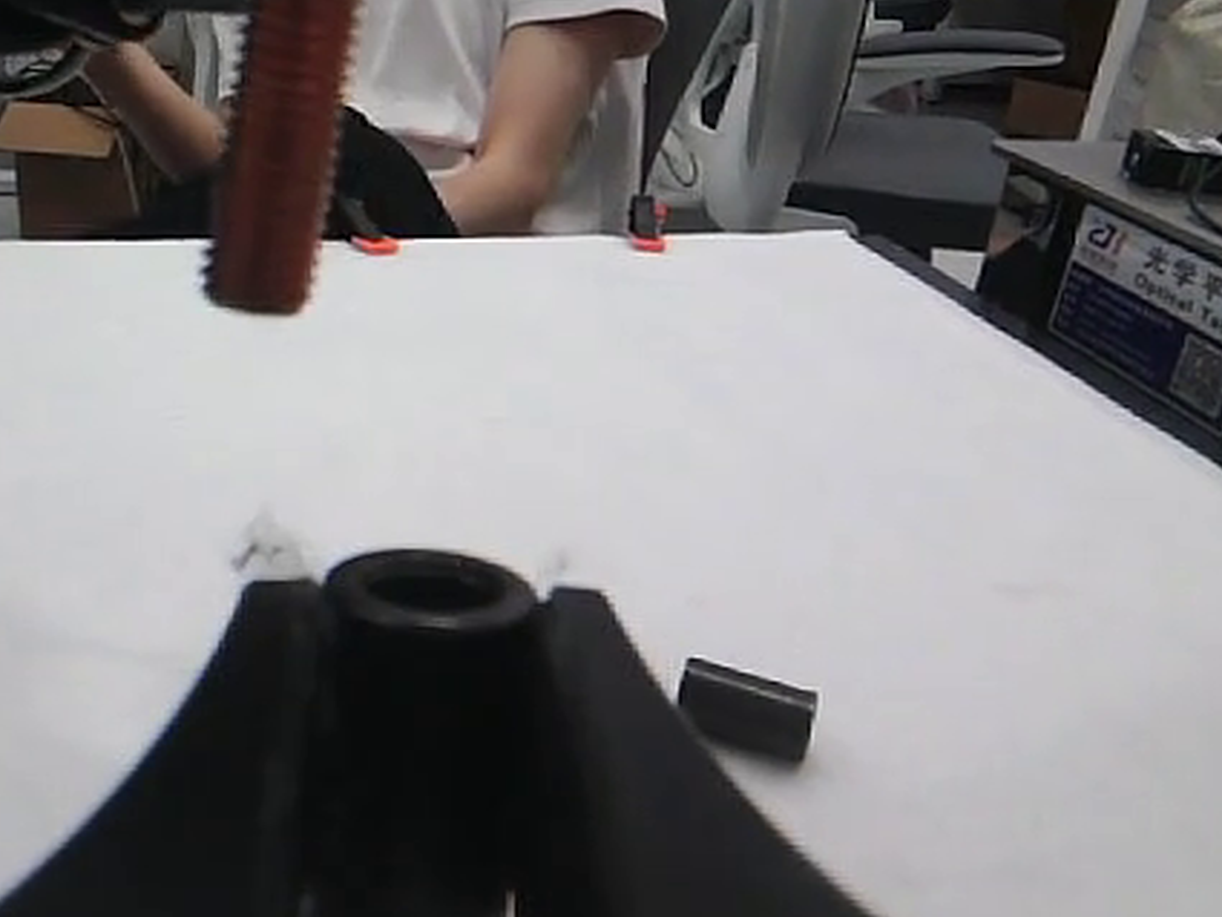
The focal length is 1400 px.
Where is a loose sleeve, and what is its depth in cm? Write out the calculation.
Position in the image: (751, 705)
Edges: (734, 749), (757, 672)
Span in the image = √((757 - 734)² + (749 - 672)²) = 80 px
True span ≈ 2.0 cm
Depth = focal length · true span / span in the image = 1400 · 2.0 / 80 = 35.0 cm
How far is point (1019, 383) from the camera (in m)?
0.597
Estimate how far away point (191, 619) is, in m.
0.385
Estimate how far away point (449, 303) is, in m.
0.618
